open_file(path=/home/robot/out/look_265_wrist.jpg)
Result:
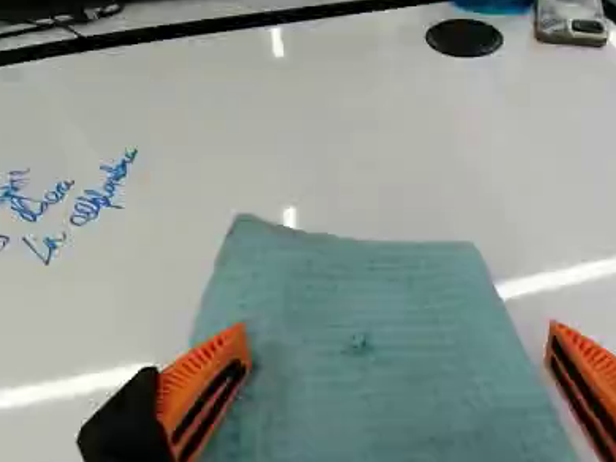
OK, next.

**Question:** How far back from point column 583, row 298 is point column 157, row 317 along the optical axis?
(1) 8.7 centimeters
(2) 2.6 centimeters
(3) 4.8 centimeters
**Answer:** (3)

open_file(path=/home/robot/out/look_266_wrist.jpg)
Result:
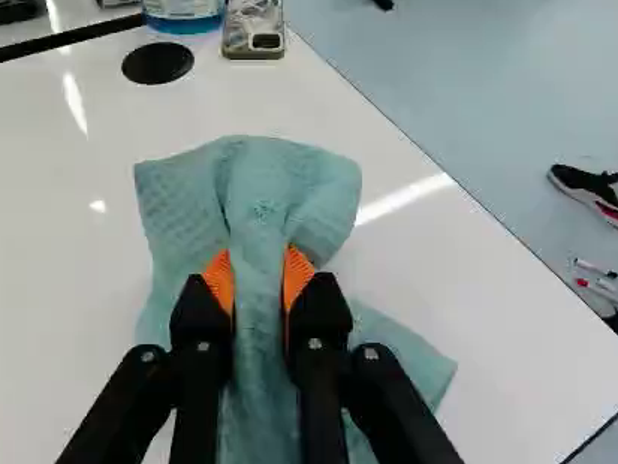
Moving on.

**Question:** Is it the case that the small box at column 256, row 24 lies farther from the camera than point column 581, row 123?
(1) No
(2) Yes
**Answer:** (1)

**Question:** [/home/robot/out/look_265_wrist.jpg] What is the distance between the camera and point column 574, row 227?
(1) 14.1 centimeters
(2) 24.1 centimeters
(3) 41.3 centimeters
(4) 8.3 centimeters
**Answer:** (2)

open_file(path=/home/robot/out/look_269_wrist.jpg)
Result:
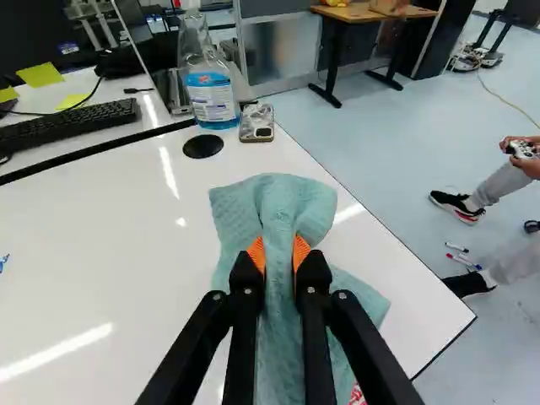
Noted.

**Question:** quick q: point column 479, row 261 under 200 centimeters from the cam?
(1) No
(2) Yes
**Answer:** (2)

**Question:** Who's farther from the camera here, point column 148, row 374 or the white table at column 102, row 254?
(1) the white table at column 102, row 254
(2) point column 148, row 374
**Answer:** (1)

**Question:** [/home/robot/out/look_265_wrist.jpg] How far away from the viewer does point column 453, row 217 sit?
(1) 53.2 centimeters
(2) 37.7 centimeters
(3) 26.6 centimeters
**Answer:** (3)

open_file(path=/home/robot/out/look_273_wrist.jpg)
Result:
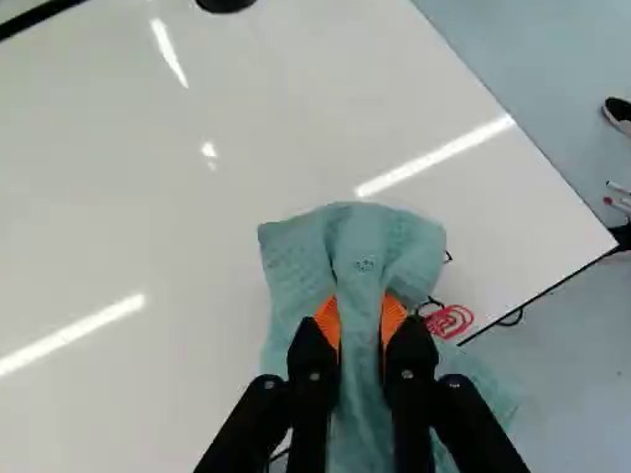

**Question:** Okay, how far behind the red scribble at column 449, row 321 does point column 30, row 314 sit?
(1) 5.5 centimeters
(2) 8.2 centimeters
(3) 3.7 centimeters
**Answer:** (1)

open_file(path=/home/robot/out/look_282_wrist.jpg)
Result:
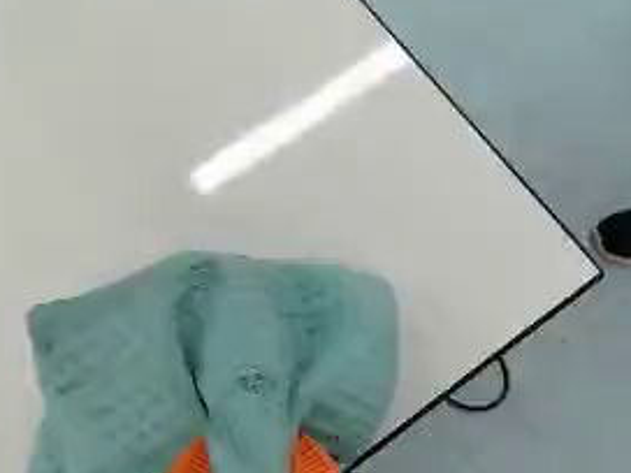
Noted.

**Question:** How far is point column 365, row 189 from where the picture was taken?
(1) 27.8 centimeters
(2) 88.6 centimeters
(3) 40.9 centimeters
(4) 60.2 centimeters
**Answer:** (1)

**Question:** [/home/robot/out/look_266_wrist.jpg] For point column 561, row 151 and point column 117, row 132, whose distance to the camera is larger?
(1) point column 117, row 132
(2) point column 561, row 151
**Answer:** (2)

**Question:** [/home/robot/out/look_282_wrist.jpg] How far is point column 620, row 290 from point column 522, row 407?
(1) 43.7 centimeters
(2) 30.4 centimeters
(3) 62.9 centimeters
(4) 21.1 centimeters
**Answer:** (2)

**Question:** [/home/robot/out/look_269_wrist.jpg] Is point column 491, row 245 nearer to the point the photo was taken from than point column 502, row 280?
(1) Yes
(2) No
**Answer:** (2)

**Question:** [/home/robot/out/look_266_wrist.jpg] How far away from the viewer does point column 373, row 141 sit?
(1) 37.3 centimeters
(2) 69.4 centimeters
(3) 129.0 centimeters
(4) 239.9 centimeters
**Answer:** (1)

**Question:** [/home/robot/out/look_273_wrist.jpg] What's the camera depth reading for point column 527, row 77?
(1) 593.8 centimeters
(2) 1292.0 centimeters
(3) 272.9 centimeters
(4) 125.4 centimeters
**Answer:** (4)

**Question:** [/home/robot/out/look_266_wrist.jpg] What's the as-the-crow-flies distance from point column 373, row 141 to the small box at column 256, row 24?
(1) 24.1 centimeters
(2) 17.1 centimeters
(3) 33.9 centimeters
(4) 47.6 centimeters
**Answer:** (1)

